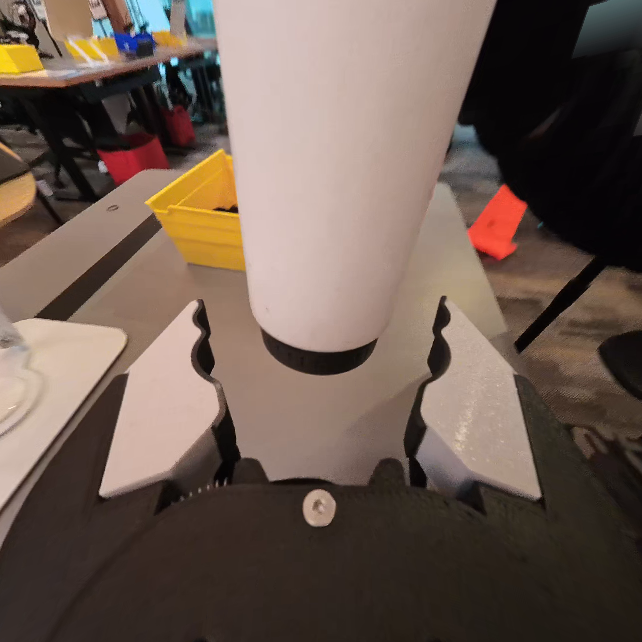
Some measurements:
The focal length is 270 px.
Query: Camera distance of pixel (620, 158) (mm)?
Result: roughly 194 mm
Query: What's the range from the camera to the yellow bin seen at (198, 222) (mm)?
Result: roughly 356 mm
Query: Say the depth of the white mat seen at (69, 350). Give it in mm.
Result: roughly 316 mm
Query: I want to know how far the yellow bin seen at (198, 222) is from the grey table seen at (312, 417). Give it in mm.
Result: roughly 287 mm
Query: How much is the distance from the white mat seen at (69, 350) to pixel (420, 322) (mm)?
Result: roughly 427 mm
